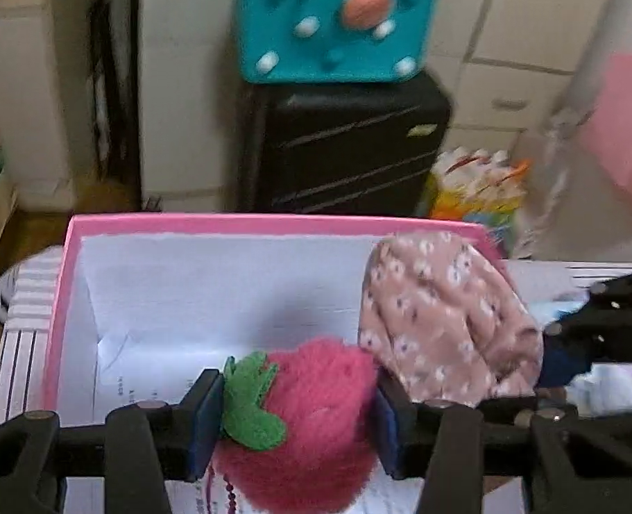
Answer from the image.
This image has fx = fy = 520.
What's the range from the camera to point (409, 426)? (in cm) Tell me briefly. Approximately 10.1 cm.
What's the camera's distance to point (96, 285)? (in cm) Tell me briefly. Its depth is about 23.7 cm.
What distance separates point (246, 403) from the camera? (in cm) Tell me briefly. 12.3 cm, roughly.
